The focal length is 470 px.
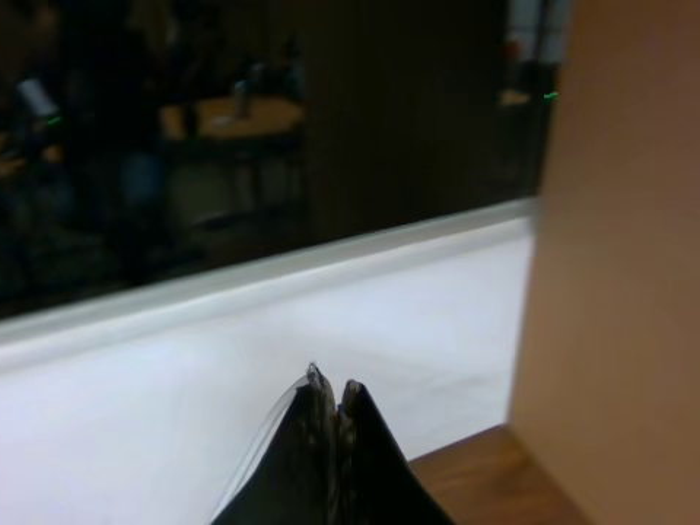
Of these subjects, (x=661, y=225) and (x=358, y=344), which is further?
(x=358, y=344)

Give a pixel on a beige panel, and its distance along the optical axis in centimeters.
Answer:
[664,219], 46.5 centimeters

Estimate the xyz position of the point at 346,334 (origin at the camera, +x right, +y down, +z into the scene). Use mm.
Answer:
(-5, 86, 569)

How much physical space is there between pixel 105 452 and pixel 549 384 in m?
0.573

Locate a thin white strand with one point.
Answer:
(263, 446)

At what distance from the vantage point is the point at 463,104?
79.1 cm

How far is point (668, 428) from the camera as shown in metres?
0.525

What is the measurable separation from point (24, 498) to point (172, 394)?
0.186 meters

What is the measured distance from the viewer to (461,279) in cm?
61.2

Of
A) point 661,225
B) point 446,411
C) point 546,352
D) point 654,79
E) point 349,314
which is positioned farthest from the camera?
point 446,411

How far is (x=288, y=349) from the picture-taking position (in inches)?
21.33

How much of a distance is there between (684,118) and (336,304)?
1.220ft

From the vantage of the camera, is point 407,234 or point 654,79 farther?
point 407,234

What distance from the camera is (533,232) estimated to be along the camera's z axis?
2.063 feet

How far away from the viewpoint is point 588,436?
63.6 centimetres

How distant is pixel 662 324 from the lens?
497 millimetres

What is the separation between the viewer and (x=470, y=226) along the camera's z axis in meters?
0.609

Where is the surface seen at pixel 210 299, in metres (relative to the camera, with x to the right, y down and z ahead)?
(-0.147, 0.039, 0.493)

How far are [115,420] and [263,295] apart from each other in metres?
0.203
